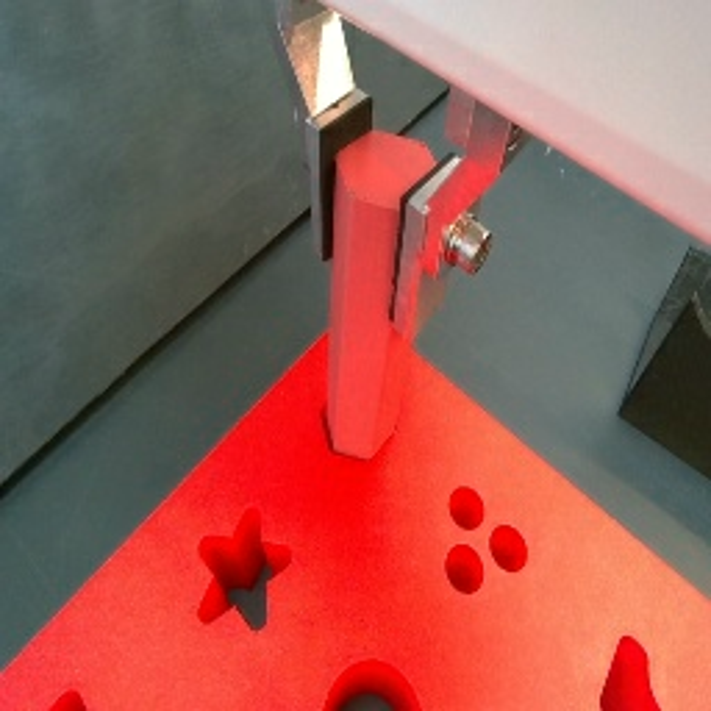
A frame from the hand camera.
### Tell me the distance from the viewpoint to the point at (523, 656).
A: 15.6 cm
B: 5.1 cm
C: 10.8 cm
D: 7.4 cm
A

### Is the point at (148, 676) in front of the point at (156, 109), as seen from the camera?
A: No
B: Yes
B

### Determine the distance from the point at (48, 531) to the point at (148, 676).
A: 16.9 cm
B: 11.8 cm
B

